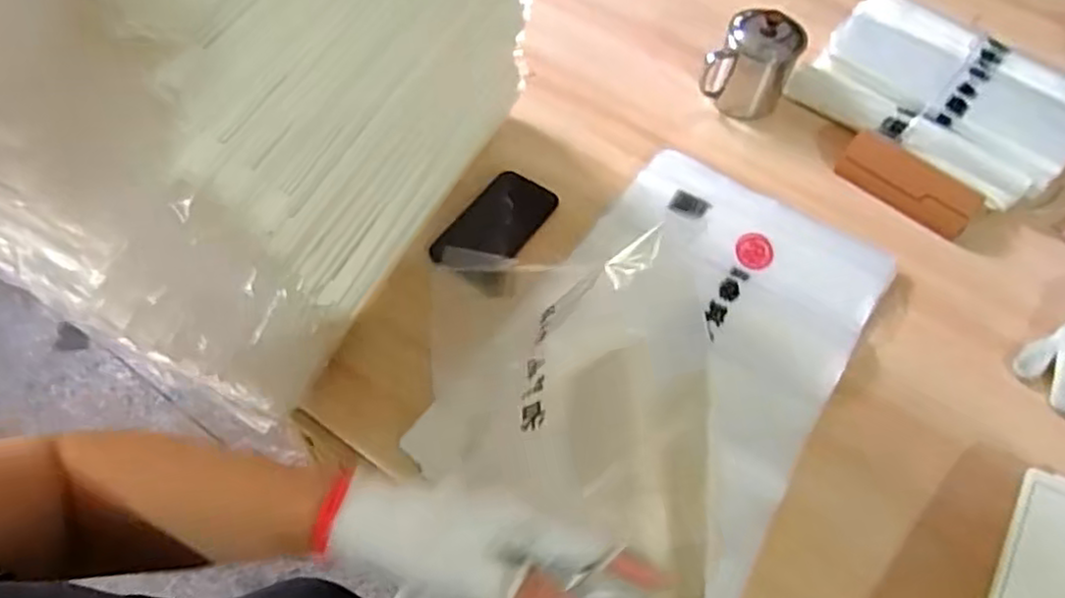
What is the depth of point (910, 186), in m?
0.794
